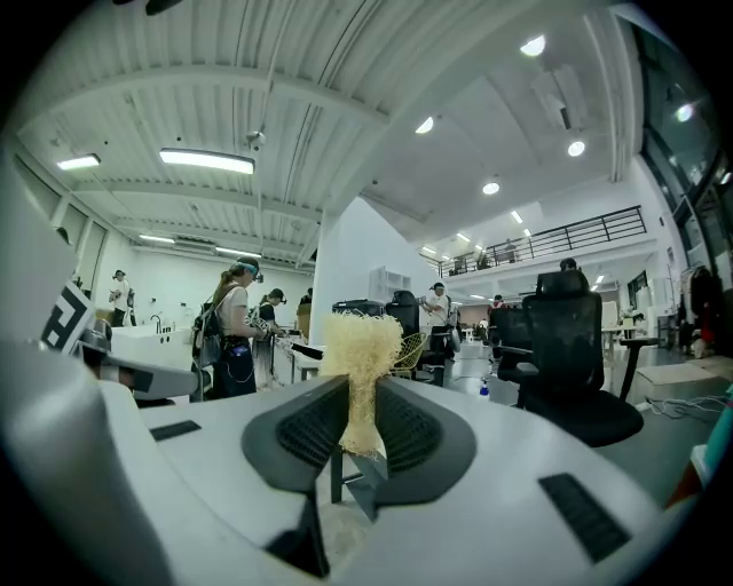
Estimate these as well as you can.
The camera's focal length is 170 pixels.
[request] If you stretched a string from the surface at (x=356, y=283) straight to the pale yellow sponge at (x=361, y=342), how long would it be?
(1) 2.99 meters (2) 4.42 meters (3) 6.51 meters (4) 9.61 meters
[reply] (1) 2.99 meters
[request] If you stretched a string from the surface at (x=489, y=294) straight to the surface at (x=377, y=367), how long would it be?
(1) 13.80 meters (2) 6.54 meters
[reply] (2) 6.54 meters
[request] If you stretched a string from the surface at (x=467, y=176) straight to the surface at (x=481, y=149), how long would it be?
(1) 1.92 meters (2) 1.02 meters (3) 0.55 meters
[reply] (2) 1.02 meters
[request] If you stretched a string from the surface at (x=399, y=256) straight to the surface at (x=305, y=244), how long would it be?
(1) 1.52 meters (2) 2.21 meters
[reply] (2) 2.21 meters
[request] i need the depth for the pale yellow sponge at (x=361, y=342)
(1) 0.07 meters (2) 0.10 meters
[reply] (2) 0.10 meters
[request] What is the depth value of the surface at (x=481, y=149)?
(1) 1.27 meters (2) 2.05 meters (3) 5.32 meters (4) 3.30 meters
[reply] (4) 3.30 meters
